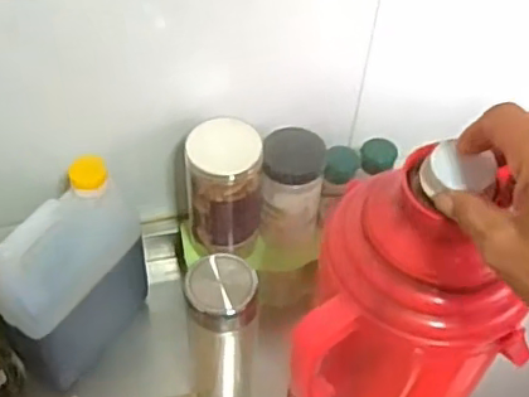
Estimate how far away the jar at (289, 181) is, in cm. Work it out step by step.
Endpoints: (295, 126), (290, 252)
Physical size ≈ 13.0 cm
Size in the image = √((295 - 290)² + (252 - 126)²) = 126 px
Focal length ≈ 710 px
Distance from the camera = focal length · physical size / size in the image = 710 · 13.0 / 126 = 73.3 cm
